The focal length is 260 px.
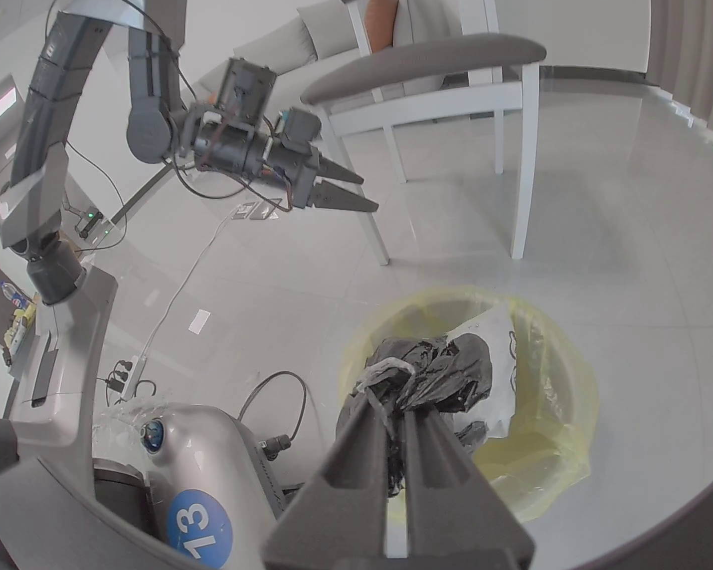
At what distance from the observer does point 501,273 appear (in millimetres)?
528

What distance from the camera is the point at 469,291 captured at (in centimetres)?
27.5

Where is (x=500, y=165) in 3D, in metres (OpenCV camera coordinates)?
(0.461, -0.381, 0.697)

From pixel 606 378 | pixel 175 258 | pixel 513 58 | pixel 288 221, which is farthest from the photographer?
pixel 175 258

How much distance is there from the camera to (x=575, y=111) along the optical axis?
2.599 ft

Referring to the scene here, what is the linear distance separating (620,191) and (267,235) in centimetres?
121.7

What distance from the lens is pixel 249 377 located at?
2.024 feet

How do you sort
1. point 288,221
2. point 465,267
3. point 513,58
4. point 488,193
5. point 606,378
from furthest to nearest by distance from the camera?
1. point 288,221
2. point 488,193
3. point 465,267
4. point 606,378
5. point 513,58

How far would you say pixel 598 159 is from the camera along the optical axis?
0.588 m

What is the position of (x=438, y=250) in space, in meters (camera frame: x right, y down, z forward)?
(0.209, -0.086, 0.635)

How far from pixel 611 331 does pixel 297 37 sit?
2.238 m

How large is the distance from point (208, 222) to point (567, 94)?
2.142m

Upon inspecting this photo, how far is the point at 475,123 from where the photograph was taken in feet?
3.211

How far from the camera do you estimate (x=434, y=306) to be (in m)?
0.285

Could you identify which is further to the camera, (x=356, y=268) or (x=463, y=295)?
(x=356, y=268)

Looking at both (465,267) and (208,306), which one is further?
(208,306)

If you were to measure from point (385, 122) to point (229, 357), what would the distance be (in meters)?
0.682

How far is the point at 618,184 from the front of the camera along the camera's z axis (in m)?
0.506

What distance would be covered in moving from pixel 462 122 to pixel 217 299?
1294 mm

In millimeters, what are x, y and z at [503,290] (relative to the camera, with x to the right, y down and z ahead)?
(316, 17, 504)

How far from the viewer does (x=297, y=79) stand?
46.70 inches

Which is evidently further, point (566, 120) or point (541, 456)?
point (566, 120)

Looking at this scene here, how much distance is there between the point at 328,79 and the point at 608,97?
164.4 cm
